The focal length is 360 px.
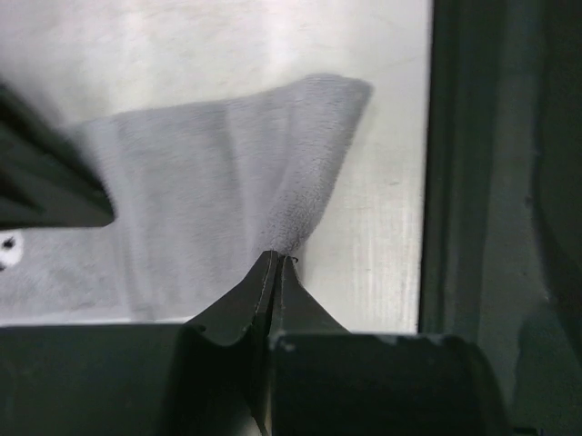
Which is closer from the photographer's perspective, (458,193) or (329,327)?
(329,327)

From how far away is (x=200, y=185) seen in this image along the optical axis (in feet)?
0.717

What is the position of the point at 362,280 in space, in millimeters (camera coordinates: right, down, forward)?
(46, 36, 225)

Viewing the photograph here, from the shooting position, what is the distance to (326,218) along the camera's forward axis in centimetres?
22.1

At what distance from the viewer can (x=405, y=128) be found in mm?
212

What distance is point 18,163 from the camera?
0.161m

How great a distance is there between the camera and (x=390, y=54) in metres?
0.207

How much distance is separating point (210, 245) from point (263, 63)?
115mm

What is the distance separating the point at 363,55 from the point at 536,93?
102 mm

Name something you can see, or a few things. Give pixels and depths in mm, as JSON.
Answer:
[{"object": "light grey terry towel", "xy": [228, 173], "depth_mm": 217}, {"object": "dark rail", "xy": [482, 182], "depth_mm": 213}, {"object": "white table", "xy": [391, 236], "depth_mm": 220}]

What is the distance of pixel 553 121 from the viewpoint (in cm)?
20.7

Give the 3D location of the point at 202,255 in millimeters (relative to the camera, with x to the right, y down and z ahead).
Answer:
(-54, 21, 224)

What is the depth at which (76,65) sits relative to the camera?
0.712ft

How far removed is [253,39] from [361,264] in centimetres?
15.1

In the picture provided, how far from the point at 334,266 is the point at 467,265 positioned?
0.082 metres

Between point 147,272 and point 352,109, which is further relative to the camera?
point 147,272

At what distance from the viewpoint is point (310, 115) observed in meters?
0.205
